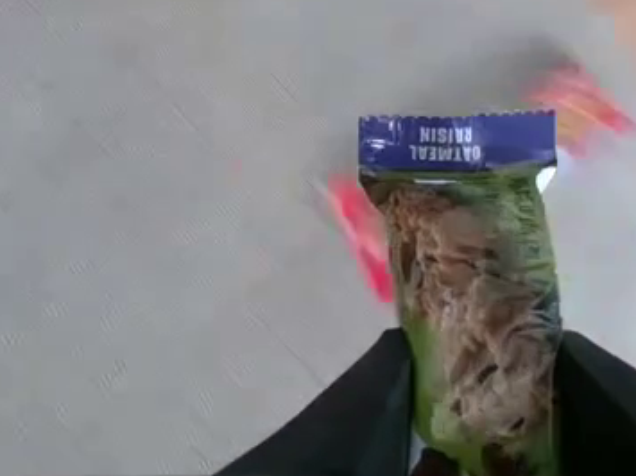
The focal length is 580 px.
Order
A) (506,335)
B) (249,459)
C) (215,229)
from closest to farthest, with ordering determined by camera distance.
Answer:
(249,459) < (506,335) < (215,229)

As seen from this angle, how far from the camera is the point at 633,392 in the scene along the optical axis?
7.0 cm

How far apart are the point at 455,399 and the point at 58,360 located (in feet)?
0.38

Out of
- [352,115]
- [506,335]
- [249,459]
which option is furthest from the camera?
[352,115]

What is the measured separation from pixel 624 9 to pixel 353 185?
0.17m

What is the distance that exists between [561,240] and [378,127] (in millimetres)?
137

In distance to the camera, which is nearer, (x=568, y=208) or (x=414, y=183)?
(x=414, y=183)

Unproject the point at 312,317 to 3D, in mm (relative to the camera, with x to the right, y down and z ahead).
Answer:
(-1, 25, 182)

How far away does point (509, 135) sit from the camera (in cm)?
9.9

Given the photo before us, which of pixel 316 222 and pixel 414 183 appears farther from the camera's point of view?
pixel 316 222

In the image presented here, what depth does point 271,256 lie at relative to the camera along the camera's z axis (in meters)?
0.18

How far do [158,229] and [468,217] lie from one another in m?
0.11

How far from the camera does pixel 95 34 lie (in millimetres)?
186

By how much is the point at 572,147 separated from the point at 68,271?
0.602 ft

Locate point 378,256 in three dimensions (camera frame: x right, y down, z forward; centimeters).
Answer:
(2.1, 0.6, 19.1)

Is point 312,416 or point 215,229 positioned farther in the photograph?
point 215,229

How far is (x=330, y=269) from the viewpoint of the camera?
187 millimetres

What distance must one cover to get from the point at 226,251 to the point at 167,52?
0.06m

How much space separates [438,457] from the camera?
0.276 ft

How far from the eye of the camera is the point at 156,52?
0.19 meters

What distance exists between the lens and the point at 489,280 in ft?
0.30

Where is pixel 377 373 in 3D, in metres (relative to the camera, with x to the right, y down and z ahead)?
(0.009, 0.020, 0.085)

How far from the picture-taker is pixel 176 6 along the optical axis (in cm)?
19.4
